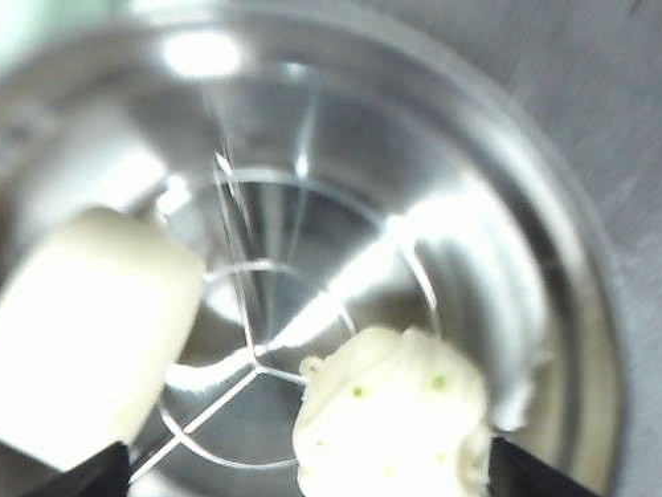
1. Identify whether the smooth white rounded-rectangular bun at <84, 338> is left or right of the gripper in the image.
left
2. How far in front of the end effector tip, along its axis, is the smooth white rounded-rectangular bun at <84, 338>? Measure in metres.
That'd be 0.01 metres.
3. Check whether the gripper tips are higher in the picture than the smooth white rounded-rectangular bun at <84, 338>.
No.
